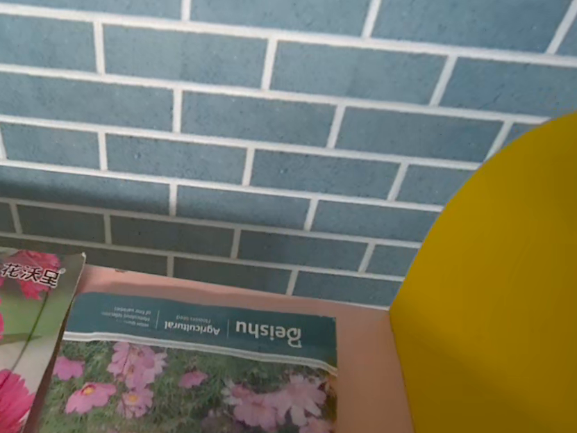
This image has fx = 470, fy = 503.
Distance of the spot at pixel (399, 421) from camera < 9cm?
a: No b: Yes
a
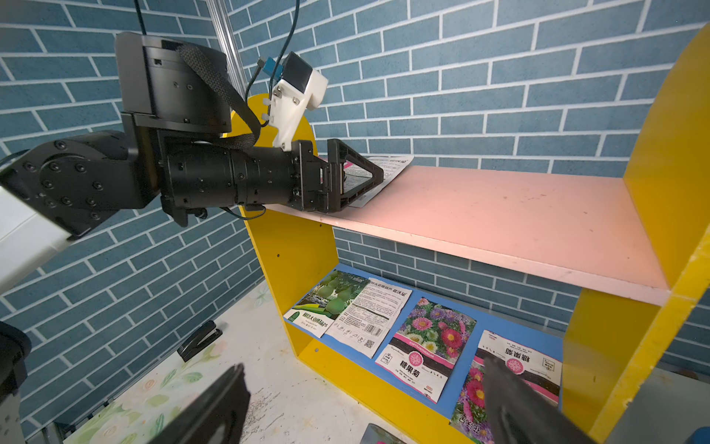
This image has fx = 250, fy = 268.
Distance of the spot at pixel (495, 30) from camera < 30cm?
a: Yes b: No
b
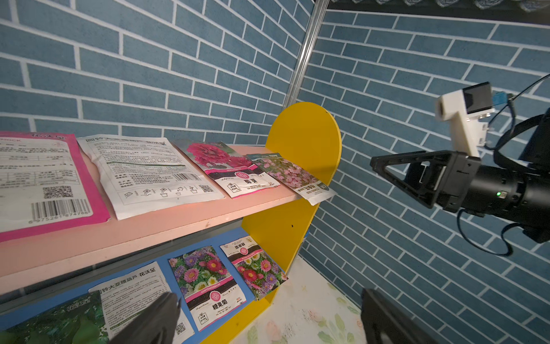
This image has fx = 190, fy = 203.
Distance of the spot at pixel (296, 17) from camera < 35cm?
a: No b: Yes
a
